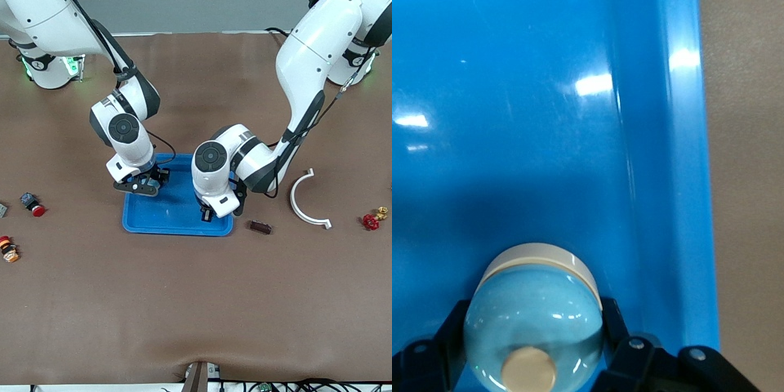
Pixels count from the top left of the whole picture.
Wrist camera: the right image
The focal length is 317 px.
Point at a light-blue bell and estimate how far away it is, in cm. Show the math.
Location: (535, 322)
Edge pixels: (465, 317), (602, 317)
Size in pixels = 602 - 465 = 137 px
Physical size: about 5.5 cm
Distance from the camera = focal length * physical size / size in pixels = 317 * 5.5 / 137 = 12.7 cm
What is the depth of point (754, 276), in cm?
15.3
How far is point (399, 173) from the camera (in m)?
0.14
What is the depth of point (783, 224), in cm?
14.8
